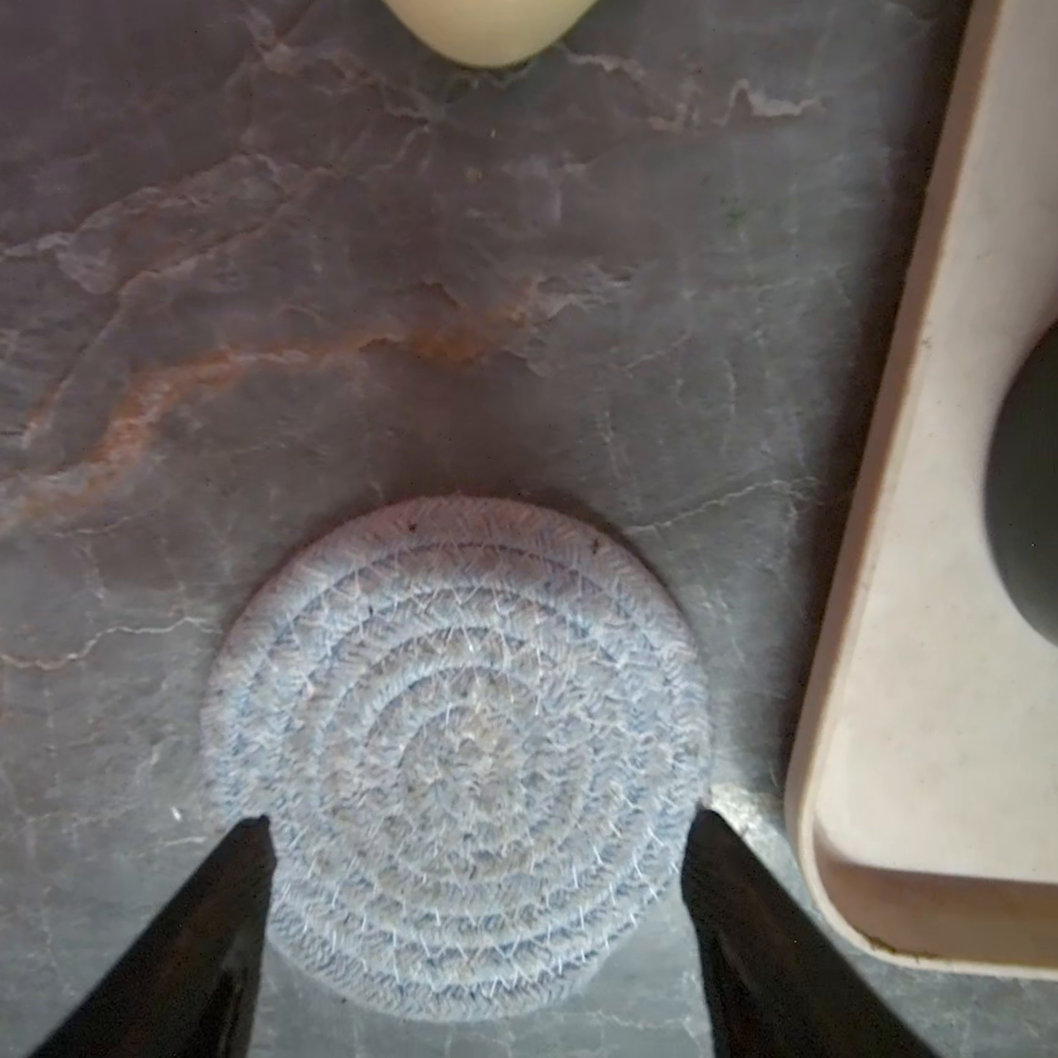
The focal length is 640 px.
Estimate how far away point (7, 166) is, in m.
0.110
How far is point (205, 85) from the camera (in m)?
0.108
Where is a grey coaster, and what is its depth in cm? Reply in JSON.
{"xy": [459, 748], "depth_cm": 13.0}
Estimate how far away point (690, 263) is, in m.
0.117
